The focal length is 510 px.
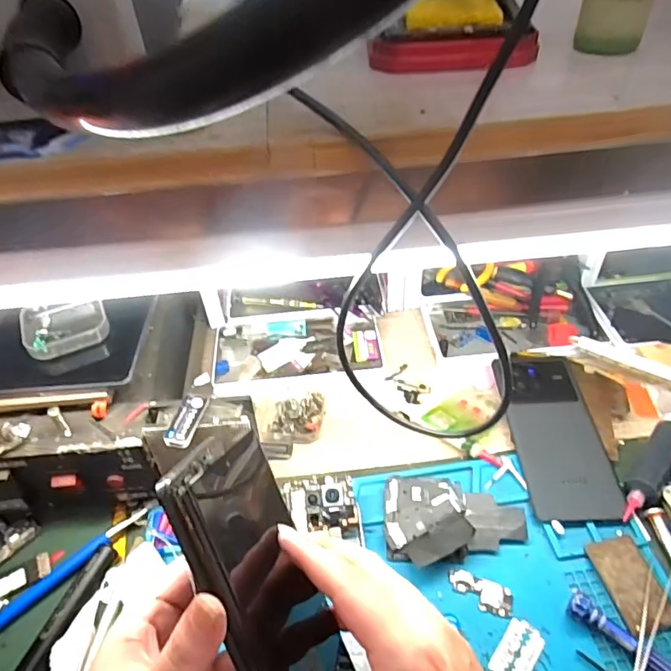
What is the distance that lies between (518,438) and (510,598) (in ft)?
0.443

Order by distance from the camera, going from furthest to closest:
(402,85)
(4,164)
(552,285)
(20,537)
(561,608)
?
(552,285)
(20,537)
(561,608)
(402,85)
(4,164)

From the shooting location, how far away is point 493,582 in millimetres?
375

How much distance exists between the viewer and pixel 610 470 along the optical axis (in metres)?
0.429

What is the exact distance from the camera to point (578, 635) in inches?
13.84

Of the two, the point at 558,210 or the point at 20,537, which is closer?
the point at 558,210

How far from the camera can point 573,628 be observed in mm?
354

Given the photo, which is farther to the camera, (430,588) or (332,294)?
(332,294)

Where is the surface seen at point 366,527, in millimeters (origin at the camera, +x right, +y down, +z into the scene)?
(25, 152, 412)

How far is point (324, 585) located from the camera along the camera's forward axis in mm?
252

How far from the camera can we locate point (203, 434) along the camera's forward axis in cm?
38.1

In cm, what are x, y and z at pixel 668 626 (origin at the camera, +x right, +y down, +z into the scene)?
(22.4, 19.6, 35.4)

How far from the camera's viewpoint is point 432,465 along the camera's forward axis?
44.9 cm

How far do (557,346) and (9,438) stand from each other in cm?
49.1

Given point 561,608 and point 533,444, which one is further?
point 533,444

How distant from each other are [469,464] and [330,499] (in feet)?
0.416

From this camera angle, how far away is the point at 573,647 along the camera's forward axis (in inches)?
13.60

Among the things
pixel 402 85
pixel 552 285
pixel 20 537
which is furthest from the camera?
pixel 552 285

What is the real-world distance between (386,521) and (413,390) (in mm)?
147

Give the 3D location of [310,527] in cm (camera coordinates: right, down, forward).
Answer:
(-1.9, 14.7, 39.6)

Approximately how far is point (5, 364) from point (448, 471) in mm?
369

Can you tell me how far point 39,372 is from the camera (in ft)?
1.334

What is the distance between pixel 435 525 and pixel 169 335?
290 mm
